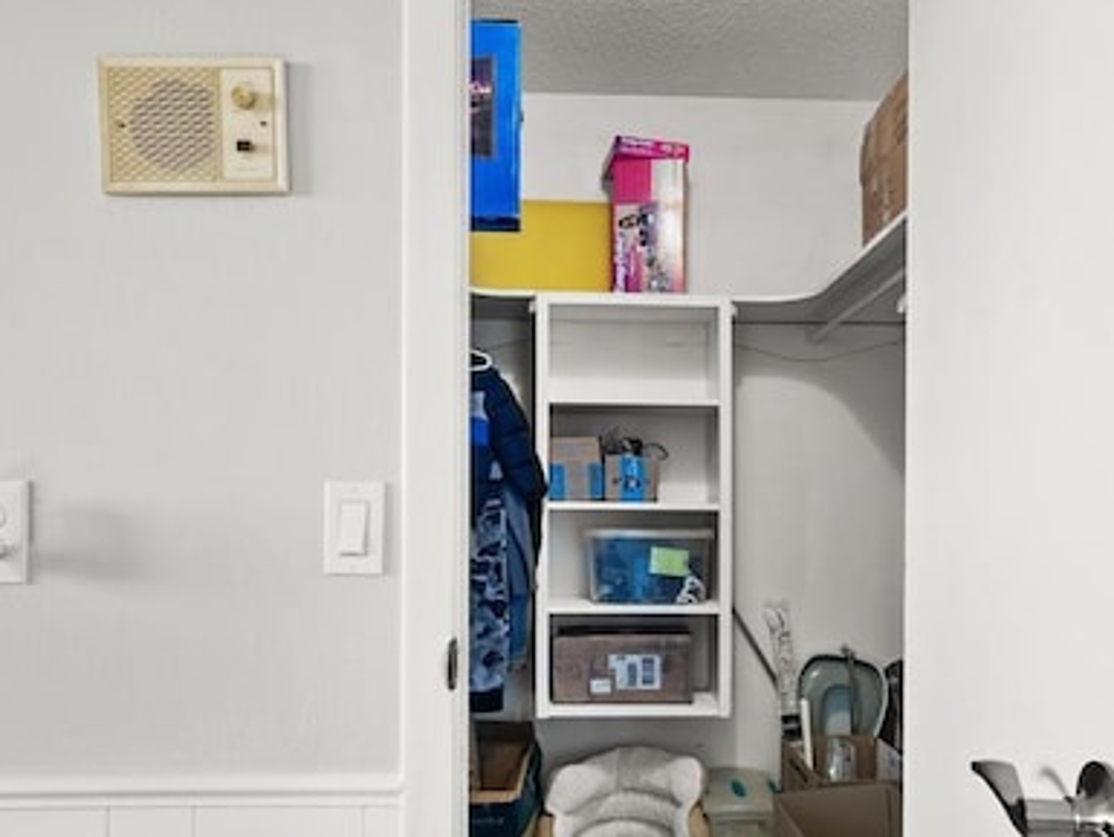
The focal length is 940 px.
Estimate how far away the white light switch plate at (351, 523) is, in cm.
111.7
